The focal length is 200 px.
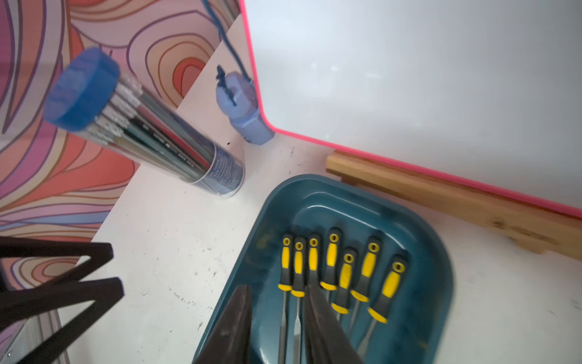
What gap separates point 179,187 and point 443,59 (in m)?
0.385

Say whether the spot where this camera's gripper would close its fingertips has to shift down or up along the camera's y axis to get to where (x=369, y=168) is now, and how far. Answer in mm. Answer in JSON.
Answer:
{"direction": "up", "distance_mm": 62}

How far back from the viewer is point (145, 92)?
0.205 metres

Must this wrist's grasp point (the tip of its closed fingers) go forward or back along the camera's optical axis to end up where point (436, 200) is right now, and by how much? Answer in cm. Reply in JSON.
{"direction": "forward", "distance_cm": 6.9}

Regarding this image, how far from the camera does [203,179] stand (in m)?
0.283

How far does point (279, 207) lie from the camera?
9.78 inches

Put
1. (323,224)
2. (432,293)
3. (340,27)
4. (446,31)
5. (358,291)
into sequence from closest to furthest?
(446,31)
(340,27)
(432,293)
(358,291)
(323,224)

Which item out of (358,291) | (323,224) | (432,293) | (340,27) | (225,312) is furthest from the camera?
(323,224)

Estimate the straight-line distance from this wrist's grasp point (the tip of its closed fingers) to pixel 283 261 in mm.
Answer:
162

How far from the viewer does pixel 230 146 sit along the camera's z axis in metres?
0.349

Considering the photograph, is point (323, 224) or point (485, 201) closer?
point (485, 201)

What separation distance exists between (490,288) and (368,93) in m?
0.191

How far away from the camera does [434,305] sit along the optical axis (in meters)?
0.168

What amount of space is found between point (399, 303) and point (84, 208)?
58.2 centimetres

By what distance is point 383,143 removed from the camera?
0.179 meters

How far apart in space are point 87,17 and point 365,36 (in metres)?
0.468

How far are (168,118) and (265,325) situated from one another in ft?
0.808

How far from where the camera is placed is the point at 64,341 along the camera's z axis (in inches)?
5.16

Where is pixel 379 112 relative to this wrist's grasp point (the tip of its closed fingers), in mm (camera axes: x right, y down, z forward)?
(77, -103, 70)

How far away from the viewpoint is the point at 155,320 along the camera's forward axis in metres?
0.304

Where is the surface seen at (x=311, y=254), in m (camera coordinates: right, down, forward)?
(0.034, 0.079, 0.241)

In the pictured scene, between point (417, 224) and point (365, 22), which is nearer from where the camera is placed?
point (365, 22)

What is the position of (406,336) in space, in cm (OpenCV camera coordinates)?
(11.4, 13.3, 18.7)

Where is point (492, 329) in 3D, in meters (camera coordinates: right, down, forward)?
(0.176, 0.115, 0.170)

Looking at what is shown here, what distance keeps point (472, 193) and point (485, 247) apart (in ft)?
0.223

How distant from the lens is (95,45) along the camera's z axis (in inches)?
14.39

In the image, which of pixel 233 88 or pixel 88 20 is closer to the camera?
pixel 233 88
